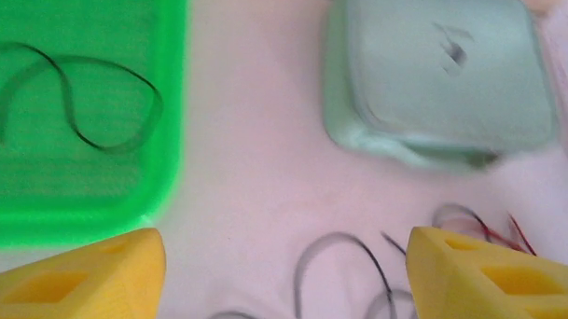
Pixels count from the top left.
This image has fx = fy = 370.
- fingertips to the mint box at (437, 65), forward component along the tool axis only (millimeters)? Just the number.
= 319
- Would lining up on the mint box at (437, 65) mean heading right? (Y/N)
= Y.
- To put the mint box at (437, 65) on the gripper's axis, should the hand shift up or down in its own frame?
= down
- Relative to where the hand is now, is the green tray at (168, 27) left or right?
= left
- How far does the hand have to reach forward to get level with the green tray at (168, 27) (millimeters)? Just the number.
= 277
